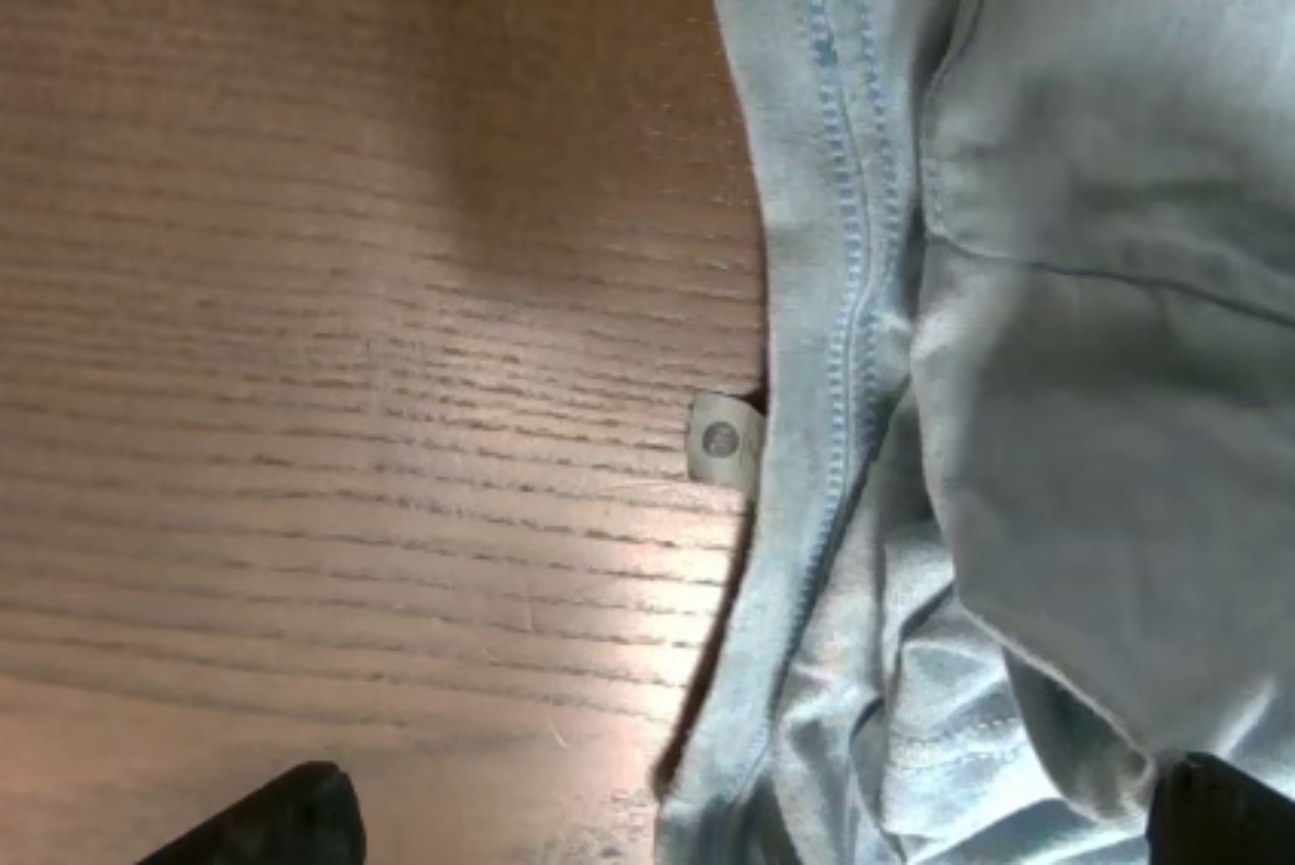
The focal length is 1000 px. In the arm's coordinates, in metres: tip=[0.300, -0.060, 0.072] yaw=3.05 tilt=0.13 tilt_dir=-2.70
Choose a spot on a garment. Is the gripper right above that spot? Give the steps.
Garment: pixel (1244, 184)
Spot straight below the gripper: (702, 468)
Gap right in the picture ≈ 0.087 m
Gap up in the picture ≈ 0.049 m
Picture right, in the arm's axes = (cos(yaw), sin(yaw)) = (cos(3.05), sin(3.05)) = (-0.996, 0.091)
Picture up, in the arm's axes = (-sin(yaw), cos(yaw)) = (-0.091, -0.996)
Move = gap right * picture right + gap up * picture up = 0.087 * (-0.996, 0.091) + 0.049 * (-0.091, -0.996) = (-0.091, -0.041) m
Goal = tip + move = (0.300, -0.060) + (-0.091, -0.041) = (0.209, -0.101) m
Distance to move = sqrt((-0.091)^2 + (-0.041)^2) = 0.100 m
Lined up (within 0.02 m)? 0.100 >= 0.02, so no
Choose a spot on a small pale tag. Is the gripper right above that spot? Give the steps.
Small pale tag: pixel (728, 426)
Spot straight below the gripper: (702, 468)
Gap right in the picture ≈ 0.004 m
Gap up in the picture ≈ 0.008 m
Picture right, in the arm's axes = (cos(yaw), sin(yaw)) = (cos(3.05), sin(3.05)) = (-0.996, 0.091)
Picture up, in the arm's axes = (-sin(yaw), cos(yaw)) = (-0.091, -0.996)
Move = gap right * picture right + gap up * picture up = 0.004 * (-0.996, 0.091) + 0.008 * (-0.091, -0.996) = (-0.005, -0.008) m
Goal = tip + move = (0.300, -0.060) + (-0.005, -0.008) = (0.295, -0.068) m
Distance to move = sqrt((-0.005)^2 + (-0.008)^2) = 0.009 m
Lined up (within 0.02 m)? 0.009 < 0.02, so yes
